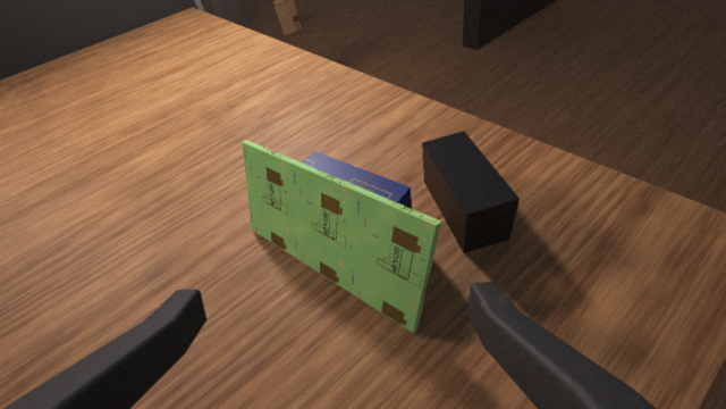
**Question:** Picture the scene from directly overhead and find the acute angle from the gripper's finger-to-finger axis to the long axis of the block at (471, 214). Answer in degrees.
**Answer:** 78

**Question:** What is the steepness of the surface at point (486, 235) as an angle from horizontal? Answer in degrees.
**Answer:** 90

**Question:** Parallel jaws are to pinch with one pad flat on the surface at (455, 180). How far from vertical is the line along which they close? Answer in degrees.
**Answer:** 0

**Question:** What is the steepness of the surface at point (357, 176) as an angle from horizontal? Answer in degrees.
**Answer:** 0

